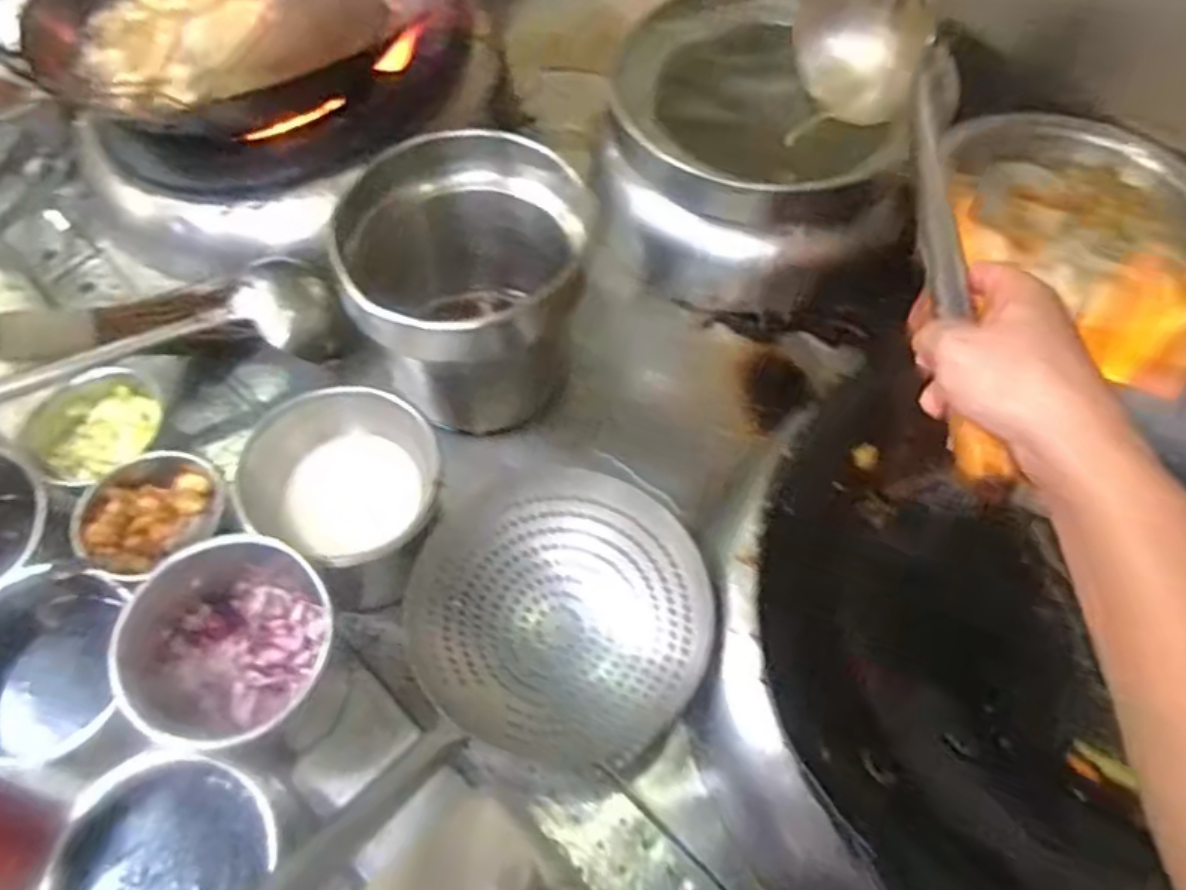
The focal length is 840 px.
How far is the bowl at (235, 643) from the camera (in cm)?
64.2
